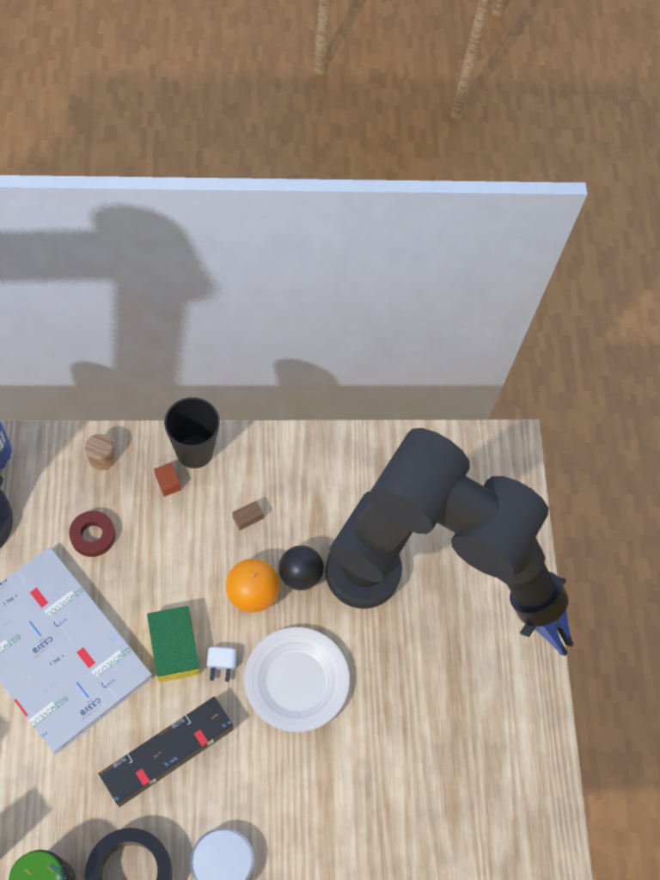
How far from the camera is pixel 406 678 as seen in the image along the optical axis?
1.710 meters

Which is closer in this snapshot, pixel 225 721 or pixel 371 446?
pixel 225 721

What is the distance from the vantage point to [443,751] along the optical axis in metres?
1.670

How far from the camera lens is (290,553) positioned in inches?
67.56

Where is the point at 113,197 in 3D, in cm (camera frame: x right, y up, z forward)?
(-30.1, 33.7, 163.5)

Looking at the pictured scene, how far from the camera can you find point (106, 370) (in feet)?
6.894

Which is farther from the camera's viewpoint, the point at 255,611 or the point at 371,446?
the point at 371,446

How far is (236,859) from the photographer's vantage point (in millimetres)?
1559

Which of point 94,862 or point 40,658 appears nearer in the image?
point 94,862

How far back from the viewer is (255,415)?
2.291 metres

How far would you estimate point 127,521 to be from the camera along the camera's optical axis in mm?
1781

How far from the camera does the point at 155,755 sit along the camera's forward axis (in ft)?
5.262

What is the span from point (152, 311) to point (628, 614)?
1.260m

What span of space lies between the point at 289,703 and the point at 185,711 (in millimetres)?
148

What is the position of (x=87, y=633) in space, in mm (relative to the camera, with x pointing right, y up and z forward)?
(-347, -277, 1681)

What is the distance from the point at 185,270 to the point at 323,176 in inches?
48.42

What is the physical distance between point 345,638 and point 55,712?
0.425 metres
